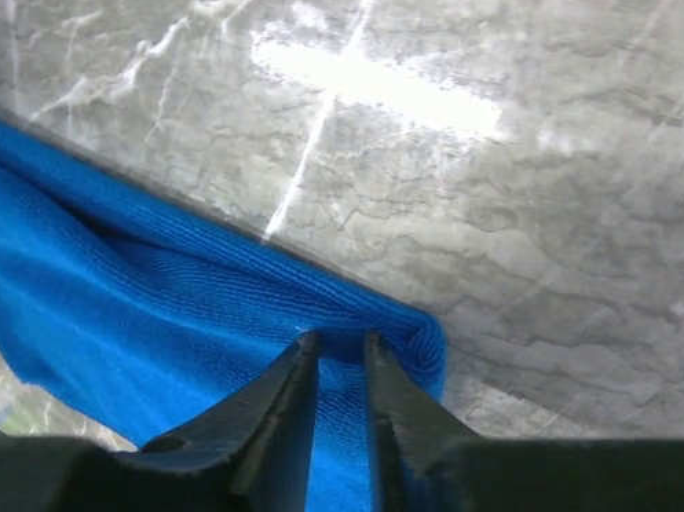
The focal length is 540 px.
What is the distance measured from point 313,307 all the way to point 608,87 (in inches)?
3.66

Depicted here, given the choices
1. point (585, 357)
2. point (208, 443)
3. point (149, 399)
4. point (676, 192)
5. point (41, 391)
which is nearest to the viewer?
point (208, 443)

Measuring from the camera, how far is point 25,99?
19.1cm

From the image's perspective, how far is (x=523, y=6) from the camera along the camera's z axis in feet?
0.313

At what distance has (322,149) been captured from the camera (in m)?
0.134

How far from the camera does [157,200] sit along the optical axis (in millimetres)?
175

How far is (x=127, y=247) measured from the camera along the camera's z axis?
0.186m

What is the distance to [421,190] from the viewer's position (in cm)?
12.4

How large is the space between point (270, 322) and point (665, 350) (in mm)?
103

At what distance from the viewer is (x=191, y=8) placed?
134mm

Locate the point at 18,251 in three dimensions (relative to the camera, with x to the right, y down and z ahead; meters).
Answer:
(-0.123, -0.002, 0.208)

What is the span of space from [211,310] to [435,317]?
72 mm

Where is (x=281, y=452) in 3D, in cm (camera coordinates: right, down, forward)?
(-0.9, 3.1, 8.3)

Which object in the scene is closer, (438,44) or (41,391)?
(438,44)

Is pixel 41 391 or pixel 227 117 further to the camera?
pixel 41 391

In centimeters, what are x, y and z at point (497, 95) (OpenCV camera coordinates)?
(3.0, -3.1, 10.5)

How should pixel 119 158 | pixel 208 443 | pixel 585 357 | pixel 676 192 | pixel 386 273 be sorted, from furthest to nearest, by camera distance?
pixel 119 158, pixel 386 273, pixel 585 357, pixel 676 192, pixel 208 443

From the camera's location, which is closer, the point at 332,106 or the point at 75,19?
the point at 332,106

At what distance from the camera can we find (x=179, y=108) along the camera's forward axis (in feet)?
0.501

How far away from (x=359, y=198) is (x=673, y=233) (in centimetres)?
6.9

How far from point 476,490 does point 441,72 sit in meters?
0.094

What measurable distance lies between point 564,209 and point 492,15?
40 mm

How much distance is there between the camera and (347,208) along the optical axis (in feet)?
0.454
